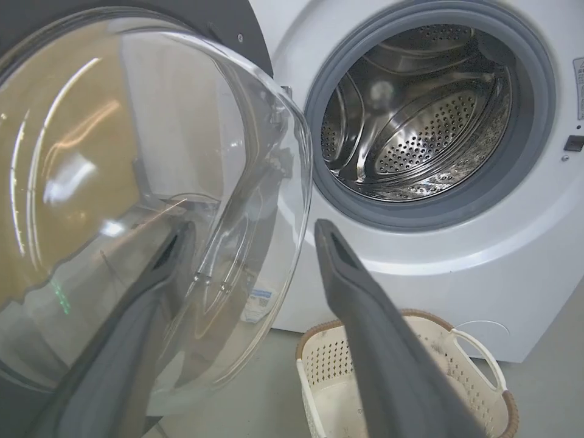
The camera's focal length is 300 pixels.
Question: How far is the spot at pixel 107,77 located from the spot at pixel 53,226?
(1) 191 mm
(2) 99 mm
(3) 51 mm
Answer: 2

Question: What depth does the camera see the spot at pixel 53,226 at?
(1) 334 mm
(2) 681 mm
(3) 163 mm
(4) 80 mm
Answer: 3

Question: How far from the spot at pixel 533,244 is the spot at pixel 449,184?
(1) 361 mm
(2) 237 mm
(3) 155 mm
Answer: 3

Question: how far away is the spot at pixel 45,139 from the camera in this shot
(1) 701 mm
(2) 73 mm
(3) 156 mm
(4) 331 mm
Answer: 3

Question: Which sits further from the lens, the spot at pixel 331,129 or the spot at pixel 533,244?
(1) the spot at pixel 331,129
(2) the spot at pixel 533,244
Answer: 1

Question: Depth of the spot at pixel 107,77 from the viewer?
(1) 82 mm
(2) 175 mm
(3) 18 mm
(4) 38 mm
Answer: 2

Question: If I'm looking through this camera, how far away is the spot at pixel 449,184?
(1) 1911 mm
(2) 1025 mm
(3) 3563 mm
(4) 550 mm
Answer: 4

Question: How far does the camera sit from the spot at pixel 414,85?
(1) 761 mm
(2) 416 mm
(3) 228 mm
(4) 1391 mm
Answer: 1

